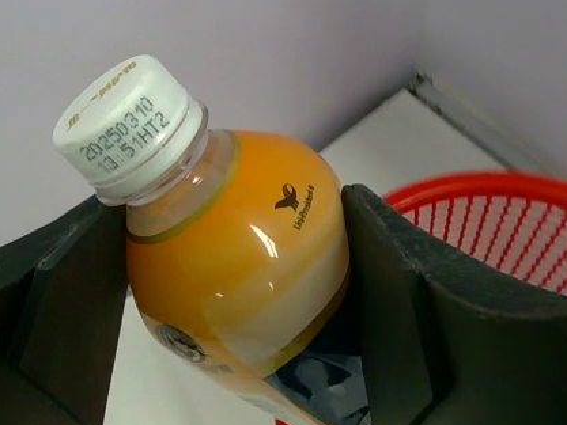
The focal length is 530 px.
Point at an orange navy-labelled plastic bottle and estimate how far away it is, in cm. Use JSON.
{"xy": [237, 242], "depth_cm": 11.1}
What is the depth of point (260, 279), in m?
0.11
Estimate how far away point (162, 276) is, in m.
0.12
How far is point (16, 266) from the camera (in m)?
0.09
